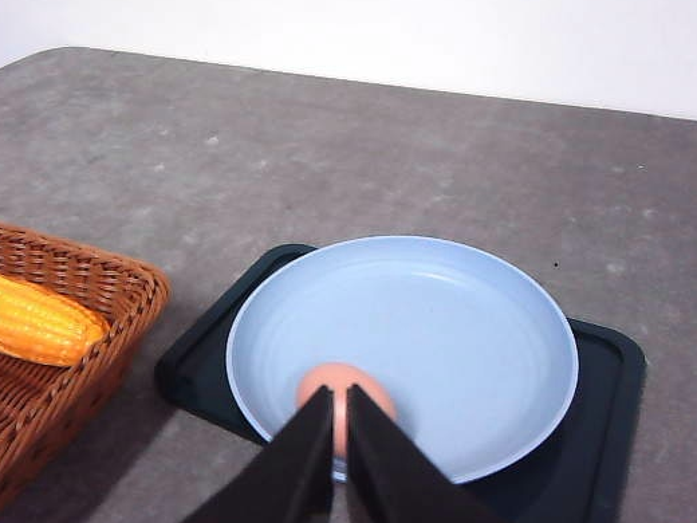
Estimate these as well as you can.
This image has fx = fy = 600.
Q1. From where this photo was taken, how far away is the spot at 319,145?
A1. 63.1 cm.

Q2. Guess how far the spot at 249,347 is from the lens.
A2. 37.1 cm.

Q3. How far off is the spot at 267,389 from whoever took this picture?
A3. 35.3 cm.

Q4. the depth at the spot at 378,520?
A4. 7.8 cm.

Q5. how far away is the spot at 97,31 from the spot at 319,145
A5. 47.9 cm.

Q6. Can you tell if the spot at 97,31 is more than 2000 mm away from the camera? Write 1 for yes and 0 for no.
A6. 0

